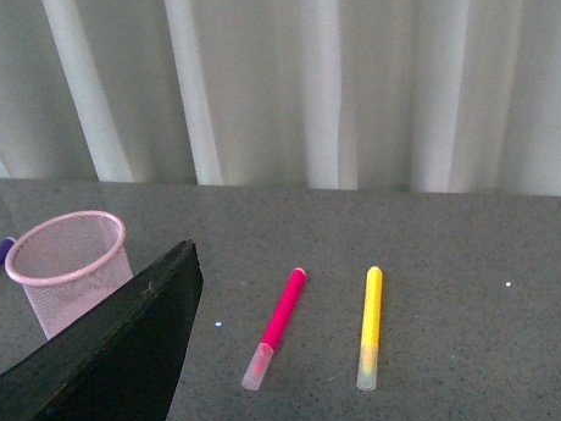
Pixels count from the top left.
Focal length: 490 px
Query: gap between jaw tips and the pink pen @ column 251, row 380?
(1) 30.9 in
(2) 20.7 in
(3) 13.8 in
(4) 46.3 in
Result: 3
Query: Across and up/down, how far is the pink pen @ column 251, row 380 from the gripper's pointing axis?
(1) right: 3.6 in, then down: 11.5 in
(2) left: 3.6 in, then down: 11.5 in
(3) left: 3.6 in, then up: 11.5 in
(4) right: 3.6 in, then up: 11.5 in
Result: 2
